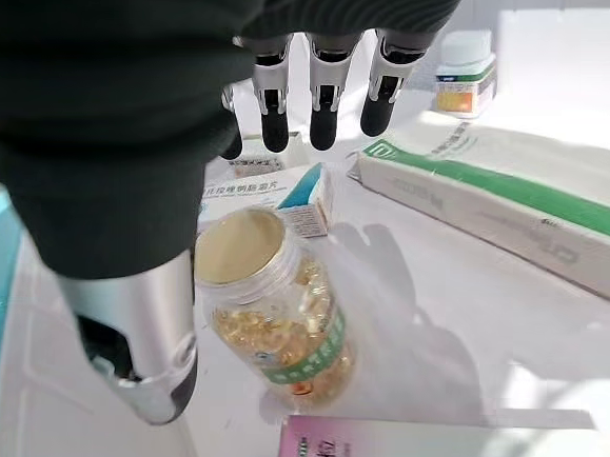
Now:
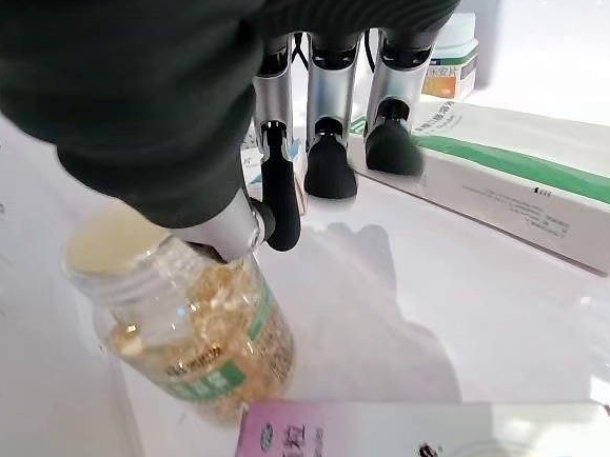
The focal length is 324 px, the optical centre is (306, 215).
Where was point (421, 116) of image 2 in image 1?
[438, 137]
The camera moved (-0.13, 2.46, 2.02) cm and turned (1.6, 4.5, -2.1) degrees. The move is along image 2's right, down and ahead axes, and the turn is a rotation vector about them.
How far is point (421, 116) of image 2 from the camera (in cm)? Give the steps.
In image 1: (438, 137)
Lens distortion: small
Corrected for the turn = (438, 137) rotated by (-1.6, -4.5, 2.1) degrees = (411, 153)
Parallax in y = 153 - 116 = 37 px
Pixels from centre = 153 - 215 = -62 px
Depth = (focal length * move down - pixels from centre * move ahead) / parallax = (324 * 2.46 - (-62) * 2.02) / 37 = (797.04 - (-125.24)) / 37 = 922.28 / 37 = 24.9 cm
